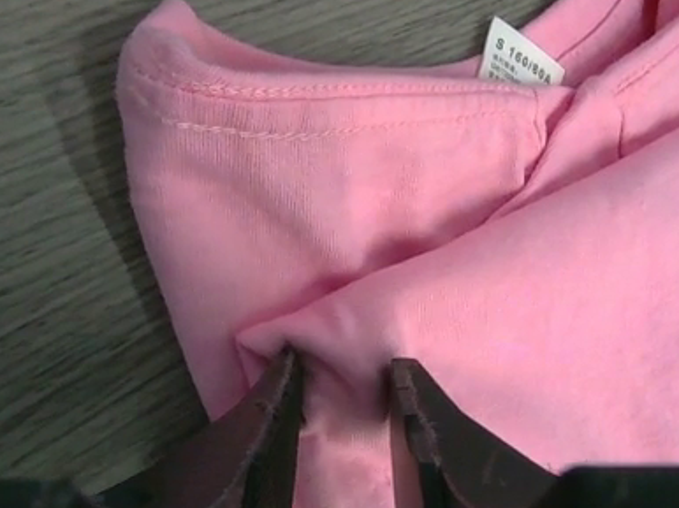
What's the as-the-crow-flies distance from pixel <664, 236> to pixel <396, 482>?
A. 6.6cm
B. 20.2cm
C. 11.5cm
C.
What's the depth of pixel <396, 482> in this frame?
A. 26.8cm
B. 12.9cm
B.
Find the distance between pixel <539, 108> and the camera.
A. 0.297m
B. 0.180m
B.
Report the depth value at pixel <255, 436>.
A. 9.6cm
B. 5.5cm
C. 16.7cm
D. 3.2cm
A.
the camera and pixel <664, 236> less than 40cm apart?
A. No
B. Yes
B.
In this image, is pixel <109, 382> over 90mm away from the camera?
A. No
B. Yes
B.
